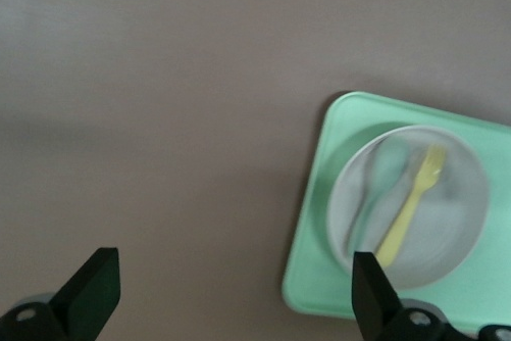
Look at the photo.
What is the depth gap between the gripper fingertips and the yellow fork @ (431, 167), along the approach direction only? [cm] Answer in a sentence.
Along the tool axis, the yellow fork @ (431, 167) sits beyond the tool tip by 29.0 centimeters.
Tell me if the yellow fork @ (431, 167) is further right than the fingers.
yes
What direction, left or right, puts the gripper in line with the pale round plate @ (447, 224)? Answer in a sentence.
Aligning the TCP with the pale round plate @ (447, 224) requires a shift to the right.
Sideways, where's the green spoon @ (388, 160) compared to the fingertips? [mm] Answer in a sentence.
Centering the tool tip on the green spoon @ (388, 160) calls for a sideways translation of 153 millimeters to the right.
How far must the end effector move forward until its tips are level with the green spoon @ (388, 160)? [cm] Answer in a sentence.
Projected onto the approach axis, the distance from the fingertips to the green spoon @ (388, 160) comes to 28.2 centimeters.
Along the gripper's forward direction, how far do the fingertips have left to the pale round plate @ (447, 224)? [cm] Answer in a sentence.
Depth-wise, along the approach, the pale round plate @ (447, 224) lies in front of the fingers by 29.9 centimeters.
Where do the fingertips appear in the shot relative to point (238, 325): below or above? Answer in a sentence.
In the shot, the fingertips are above point (238, 325).
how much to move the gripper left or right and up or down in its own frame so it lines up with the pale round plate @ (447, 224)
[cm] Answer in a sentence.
It's 23.2 centimeters to the right and 8.4 centimeters down in the gripper's frame.
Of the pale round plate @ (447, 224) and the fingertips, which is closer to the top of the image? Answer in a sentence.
The pale round plate @ (447, 224) is closer to the top edge than the fingertips.
